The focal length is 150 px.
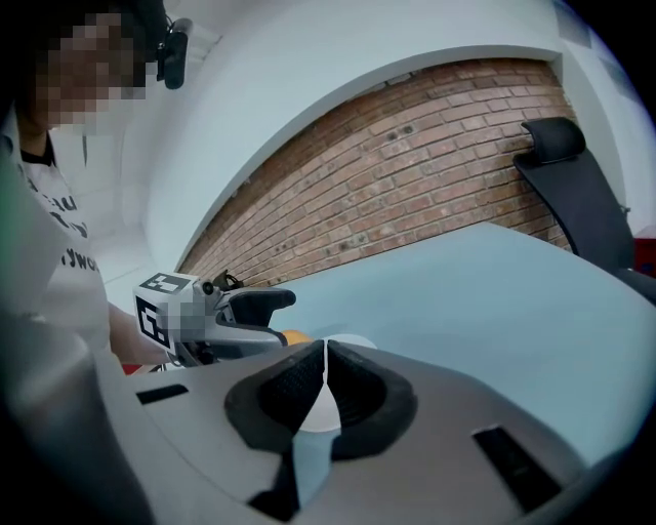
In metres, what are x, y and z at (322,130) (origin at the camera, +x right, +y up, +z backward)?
(-0.021, 0.611, -0.578)

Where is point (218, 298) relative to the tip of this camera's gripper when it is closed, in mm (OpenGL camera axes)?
(-145, 5, -84)

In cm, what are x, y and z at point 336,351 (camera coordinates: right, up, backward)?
(0.6, -5.6, -9.3)

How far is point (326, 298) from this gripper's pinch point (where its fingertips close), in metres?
0.37

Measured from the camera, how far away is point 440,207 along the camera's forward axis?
0.52 m

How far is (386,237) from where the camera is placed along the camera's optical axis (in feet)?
2.12

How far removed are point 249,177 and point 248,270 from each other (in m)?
0.66

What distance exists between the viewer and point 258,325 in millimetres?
224

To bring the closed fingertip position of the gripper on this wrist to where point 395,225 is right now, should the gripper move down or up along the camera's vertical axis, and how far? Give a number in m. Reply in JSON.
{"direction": "up", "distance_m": 0.220}

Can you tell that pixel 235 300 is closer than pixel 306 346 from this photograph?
No

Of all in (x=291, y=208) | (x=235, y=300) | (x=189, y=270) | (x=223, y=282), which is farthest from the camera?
(x=189, y=270)

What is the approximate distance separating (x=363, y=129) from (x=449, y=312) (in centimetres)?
71.5

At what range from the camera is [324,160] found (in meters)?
0.63

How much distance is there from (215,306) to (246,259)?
1.02 meters

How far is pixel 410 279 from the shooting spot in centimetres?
35.6

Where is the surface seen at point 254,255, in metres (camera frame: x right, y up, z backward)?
(-0.506, 0.061, -1.027)

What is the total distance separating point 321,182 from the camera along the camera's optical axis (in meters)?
0.67

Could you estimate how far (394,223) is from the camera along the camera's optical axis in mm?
614

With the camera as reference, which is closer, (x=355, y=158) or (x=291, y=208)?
(x=355, y=158)

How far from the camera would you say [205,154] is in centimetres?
72.5

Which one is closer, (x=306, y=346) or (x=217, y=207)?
(x=306, y=346)

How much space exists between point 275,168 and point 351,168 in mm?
418

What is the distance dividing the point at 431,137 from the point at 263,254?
3.535 ft

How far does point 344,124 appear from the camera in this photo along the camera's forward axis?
21.05 inches

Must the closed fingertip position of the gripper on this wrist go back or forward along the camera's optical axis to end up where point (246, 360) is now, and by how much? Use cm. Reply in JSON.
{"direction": "back", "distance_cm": 3.6}

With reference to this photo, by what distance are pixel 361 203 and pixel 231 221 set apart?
93.9cm

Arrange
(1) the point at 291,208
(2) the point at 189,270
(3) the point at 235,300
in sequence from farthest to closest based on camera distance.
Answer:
(2) the point at 189,270 → (1) the point at 291,208 → (3) the point at 235,300
